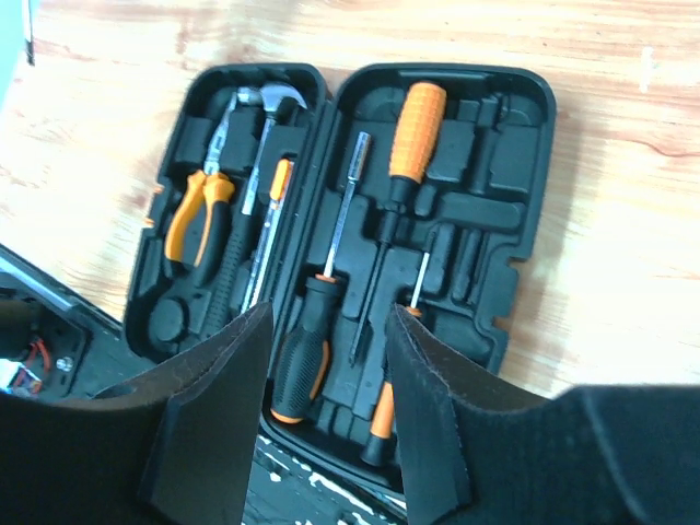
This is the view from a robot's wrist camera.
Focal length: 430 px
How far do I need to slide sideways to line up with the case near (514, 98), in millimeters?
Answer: 106 millimeters right
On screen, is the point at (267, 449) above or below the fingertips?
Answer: below
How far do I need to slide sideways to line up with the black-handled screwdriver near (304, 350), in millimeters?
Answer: 20 millimeters left
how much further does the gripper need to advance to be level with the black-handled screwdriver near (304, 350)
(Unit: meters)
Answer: approximately 0.050 meters
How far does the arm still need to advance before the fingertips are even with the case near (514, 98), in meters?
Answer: approximately 0.153 meters
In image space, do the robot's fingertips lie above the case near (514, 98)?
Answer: no
